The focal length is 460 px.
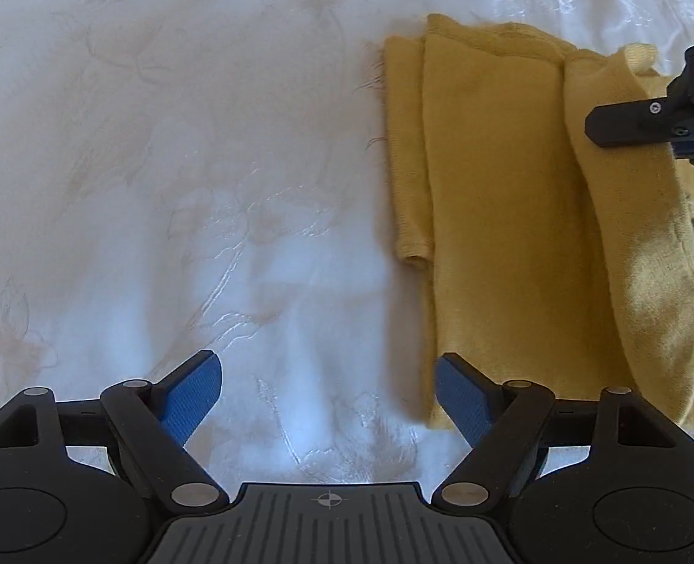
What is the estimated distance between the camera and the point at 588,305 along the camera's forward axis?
217 mm

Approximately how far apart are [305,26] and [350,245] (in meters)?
0.15

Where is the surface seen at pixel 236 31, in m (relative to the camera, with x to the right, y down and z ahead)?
(-0.070, -0.160, 0.254)

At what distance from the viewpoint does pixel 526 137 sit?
0.789 feet

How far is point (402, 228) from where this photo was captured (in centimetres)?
22.4

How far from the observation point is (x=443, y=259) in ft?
0.72

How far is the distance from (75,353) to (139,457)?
15.3 cm

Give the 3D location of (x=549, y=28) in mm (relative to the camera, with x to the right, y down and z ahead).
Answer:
(155, -187, 279)

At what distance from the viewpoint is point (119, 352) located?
0.632 feet

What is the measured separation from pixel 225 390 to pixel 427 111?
0.18 m

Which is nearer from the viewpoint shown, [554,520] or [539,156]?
[554,520]

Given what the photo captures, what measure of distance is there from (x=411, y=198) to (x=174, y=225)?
4.71 inches

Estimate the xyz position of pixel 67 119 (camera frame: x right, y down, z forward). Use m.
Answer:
(-0.170, -0.097, 0.226)

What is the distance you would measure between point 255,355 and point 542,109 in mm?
216

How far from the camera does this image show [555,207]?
9.00 inches

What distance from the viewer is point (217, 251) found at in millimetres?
211

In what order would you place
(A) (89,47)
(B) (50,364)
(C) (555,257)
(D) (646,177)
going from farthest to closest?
(A) (89,47) > (C) (555,257) > (B) (50,364) > (D) (646,177)

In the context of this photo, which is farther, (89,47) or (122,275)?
(89,47)

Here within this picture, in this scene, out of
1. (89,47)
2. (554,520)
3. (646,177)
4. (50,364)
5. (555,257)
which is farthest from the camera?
(89,47)

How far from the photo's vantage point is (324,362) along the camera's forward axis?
204mm

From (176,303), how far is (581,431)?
0.578 feet

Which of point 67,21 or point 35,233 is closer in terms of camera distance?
point 35,233

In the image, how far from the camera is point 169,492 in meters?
0.06
